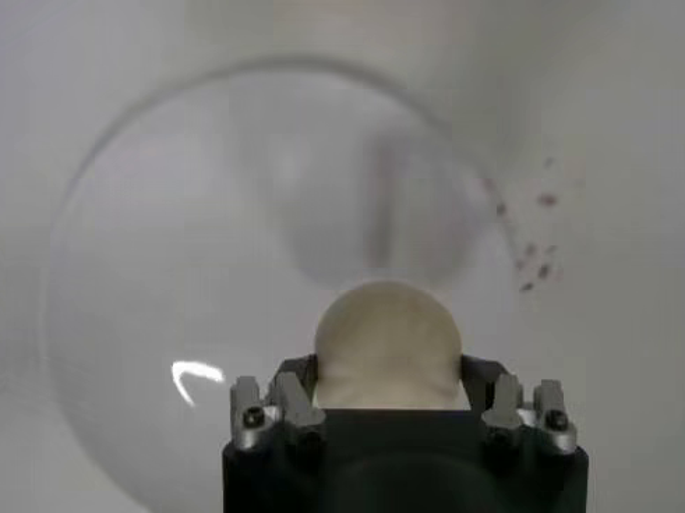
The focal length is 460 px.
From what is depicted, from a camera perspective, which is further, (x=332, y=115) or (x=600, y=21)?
(x=600, y=21)

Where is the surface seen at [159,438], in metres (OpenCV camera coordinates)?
(-0.126, 0.126, 0.324)

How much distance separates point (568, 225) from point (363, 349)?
0.235 m

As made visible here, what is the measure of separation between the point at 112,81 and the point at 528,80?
31.1 centimetres

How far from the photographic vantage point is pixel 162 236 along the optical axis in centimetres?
32.6

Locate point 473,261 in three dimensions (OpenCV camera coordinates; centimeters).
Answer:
(10.0, 0.4, 34.8)

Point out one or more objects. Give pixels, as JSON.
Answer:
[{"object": "bun", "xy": [388, 345]}]

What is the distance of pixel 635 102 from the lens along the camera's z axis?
37.4cm

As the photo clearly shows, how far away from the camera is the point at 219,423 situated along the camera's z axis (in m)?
0.332

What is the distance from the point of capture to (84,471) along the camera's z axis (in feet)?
1.065

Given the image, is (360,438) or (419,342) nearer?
(360,438)

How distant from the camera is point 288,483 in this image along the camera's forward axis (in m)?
0.131

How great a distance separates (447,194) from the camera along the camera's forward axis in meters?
0.341

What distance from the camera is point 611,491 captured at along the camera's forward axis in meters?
0.368

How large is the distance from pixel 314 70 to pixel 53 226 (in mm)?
213

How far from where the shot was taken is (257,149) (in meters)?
0.331

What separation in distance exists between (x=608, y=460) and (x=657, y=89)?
1.032ft

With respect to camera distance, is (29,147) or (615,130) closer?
(29,147)
